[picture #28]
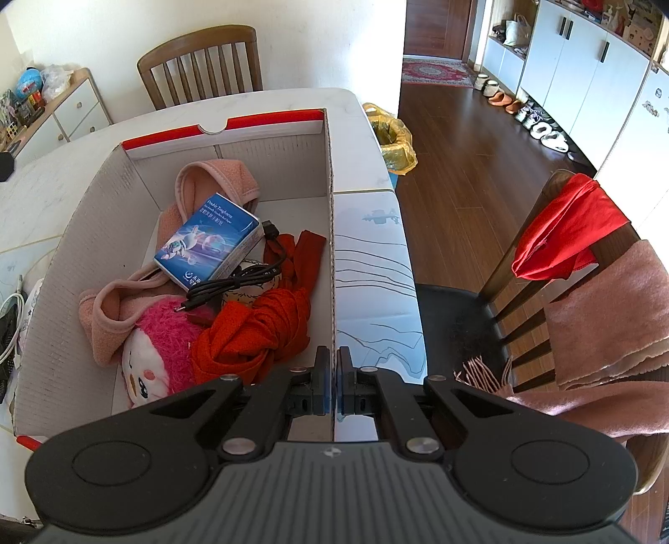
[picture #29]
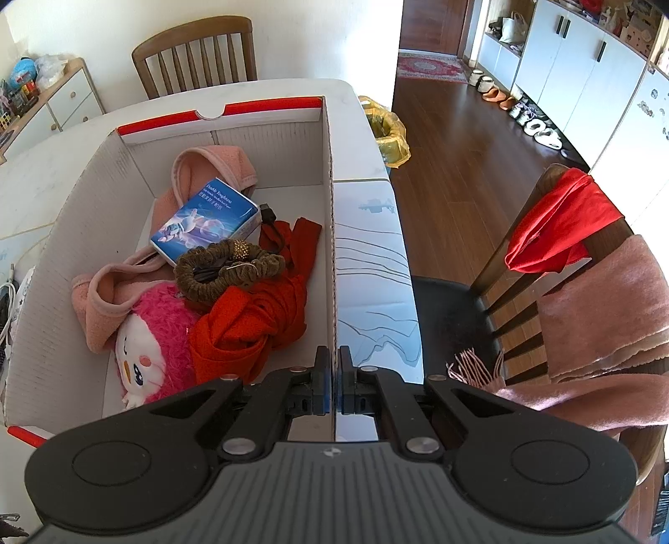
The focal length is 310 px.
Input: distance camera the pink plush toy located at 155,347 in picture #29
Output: The pink plush toy located at 155,347 in picture #29 has a depth from the camera of 0.150 meters.
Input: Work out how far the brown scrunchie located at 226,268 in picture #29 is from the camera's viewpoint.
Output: The brown scrunchie located at 226,268 in picture #29 has a depth from the camera of 0.174 meters.
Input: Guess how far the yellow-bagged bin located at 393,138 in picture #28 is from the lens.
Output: The distance from the camera to the yellow-bagged bin located at 393,138 in picture #28 comes out to 1.147 meters.
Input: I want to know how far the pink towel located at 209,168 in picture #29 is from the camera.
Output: The distance between the lens and the pink towel located at 209,168 in picture #29 is 0.247 meters.
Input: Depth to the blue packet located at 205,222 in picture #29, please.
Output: From the lens, the blue packet located at 205,222 in picture #29 is about 0.209 meters away.
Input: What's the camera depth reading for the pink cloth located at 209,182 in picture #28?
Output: The camera is separated from the pink cloth located at 209,182 in picture #28 by 0.254 meters.
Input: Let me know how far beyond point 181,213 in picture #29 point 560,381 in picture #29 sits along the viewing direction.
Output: Relative to point 181,213 in picture #29, point 560,381 in picture #29 is further back by 0.118 meters.
